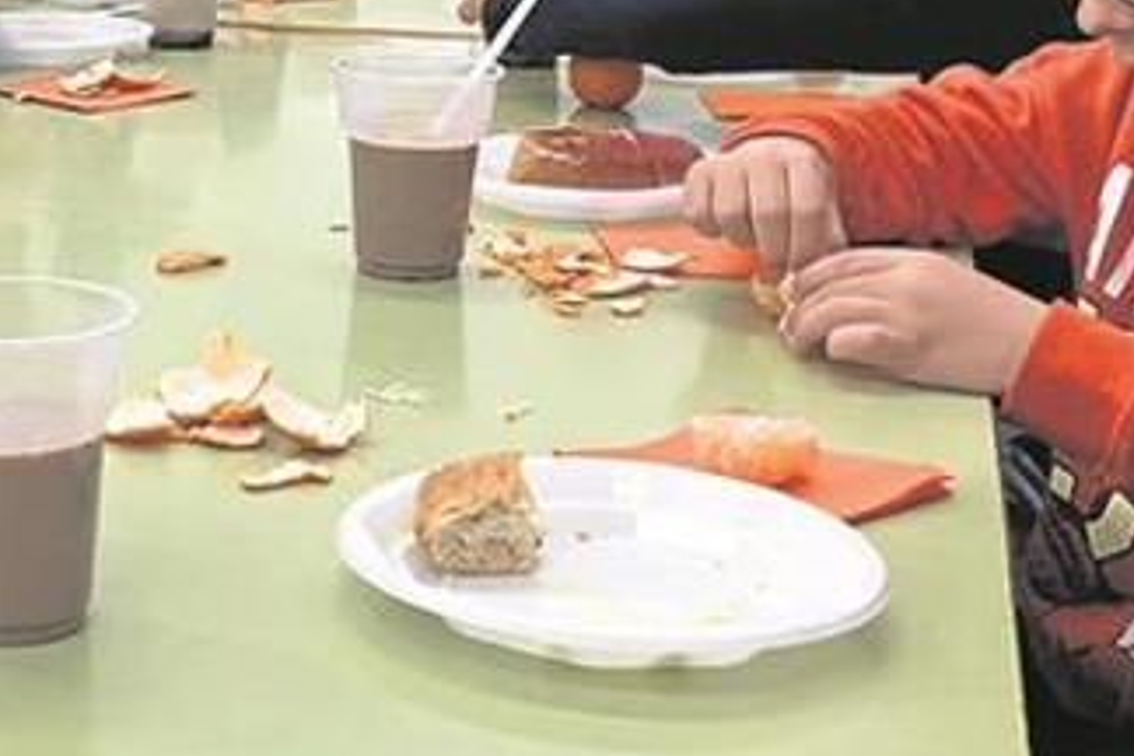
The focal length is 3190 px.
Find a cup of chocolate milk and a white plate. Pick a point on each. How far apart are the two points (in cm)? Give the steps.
Cup of chocolate milk: at (8, 446), depth ~ 101.8 cm
White plate: at (638, 565), depth ~ 109.2 cm
Offset across the image ~ 21.9 cm
Depth offset = 109.2 - 101.8 = 7.4 cm
Straight-line distance = sqrt(offset across the image**2 + depth offset**2) = sqrt(21.9**2 + 7.4**2) = 23.1 cm
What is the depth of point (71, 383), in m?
1.029
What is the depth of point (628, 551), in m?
1.103
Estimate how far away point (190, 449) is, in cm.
119.4
